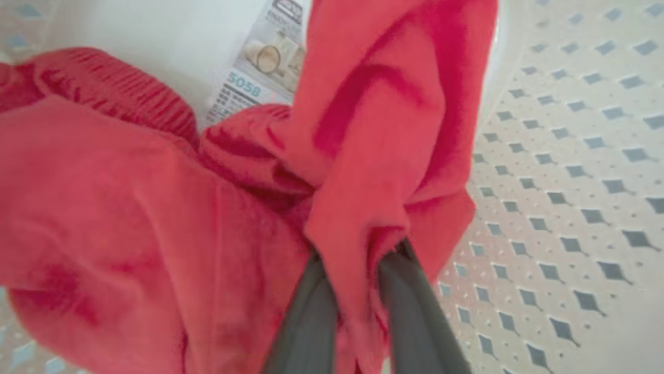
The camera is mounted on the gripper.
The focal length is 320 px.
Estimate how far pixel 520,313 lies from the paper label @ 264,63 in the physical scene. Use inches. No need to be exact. It comes to 6 inches.
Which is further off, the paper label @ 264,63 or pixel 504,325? the paper label @ 264,63
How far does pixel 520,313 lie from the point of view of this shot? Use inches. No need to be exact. About 4 inches from the camera.
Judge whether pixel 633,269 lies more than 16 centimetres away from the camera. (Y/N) N.
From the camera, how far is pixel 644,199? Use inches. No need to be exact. Maybe 3 inches.
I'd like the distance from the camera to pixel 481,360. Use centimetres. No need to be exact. Depth: 11 centimetres.
